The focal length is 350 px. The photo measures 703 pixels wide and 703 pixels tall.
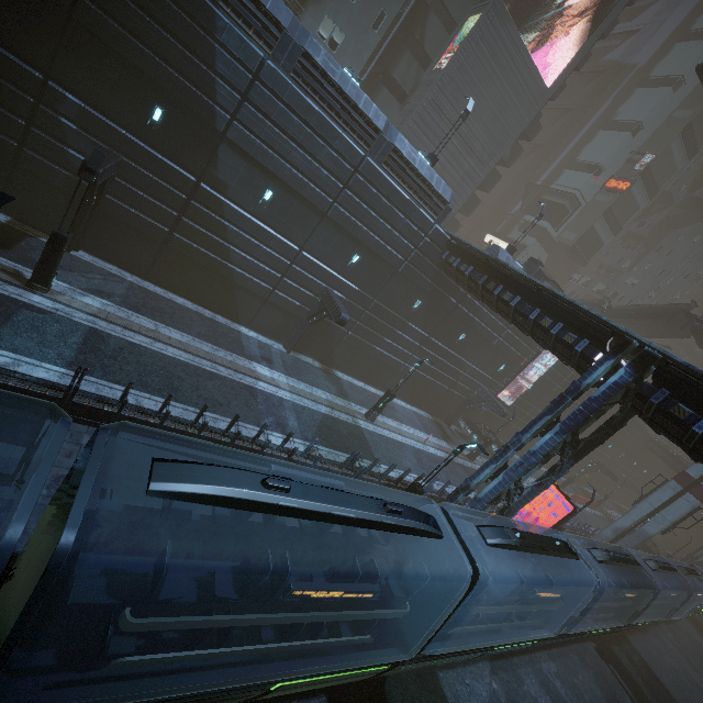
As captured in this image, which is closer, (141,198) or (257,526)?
(257,526)

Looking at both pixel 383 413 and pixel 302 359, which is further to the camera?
pixel 383 413

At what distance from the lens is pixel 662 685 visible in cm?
2262

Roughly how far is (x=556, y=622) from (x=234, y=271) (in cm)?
2125

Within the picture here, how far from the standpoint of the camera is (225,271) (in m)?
19.4

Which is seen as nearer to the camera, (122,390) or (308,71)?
(122,390)

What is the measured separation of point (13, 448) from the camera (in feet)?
28.0

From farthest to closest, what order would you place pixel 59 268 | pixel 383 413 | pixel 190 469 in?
pixel 383 413 > pixel 59 268 > pixel 190 469

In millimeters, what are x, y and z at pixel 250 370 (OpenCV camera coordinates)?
(-5209, 996, 18219)

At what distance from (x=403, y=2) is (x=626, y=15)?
53775 mm

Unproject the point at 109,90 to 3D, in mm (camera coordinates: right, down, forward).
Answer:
(-9814, -10570, 14242)

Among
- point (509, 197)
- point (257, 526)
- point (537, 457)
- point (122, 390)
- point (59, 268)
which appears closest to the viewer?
point (257, 526)

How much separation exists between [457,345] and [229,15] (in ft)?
77.7

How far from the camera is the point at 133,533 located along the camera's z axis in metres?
5.70

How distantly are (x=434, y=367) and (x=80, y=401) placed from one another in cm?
2389

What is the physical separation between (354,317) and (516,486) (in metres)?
13.9

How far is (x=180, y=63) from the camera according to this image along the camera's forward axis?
14273mm

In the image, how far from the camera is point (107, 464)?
968 centimetres

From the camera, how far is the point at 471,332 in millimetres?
28141

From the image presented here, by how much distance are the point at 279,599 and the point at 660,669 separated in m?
34.1

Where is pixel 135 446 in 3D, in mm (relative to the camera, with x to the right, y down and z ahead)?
(-6544, 2881, 10656)

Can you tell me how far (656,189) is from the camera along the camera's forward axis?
4728cm

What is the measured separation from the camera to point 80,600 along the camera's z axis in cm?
457
